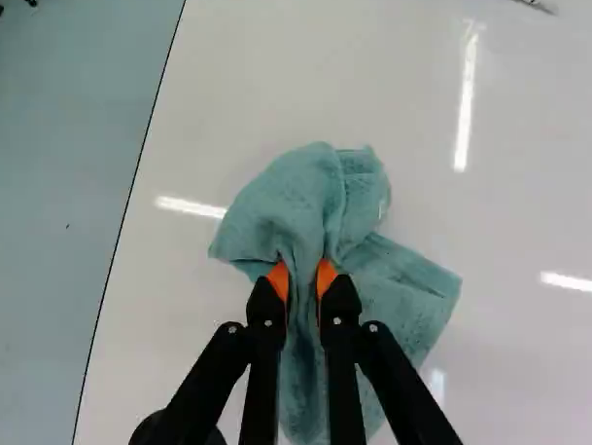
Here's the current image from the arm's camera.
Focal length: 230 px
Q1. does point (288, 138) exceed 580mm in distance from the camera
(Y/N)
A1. N

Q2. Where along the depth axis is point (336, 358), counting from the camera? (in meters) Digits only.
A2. 0.105

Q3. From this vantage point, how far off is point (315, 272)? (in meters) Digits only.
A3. 0.137

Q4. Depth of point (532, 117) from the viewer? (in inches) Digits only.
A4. 9.1

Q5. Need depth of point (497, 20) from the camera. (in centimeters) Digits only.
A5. 25.3

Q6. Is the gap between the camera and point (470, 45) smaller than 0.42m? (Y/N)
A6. Y

